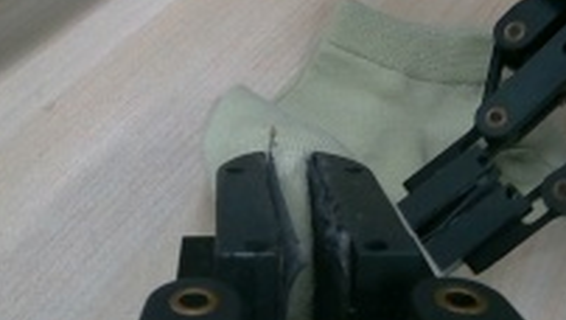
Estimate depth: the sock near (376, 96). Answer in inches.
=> 8.4 inches
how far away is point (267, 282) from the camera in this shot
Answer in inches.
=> 2.9 inches
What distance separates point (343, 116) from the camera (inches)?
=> 8.2 inches
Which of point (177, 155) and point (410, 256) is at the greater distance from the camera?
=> point (177, 155)
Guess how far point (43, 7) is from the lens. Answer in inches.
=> 7.8 inches
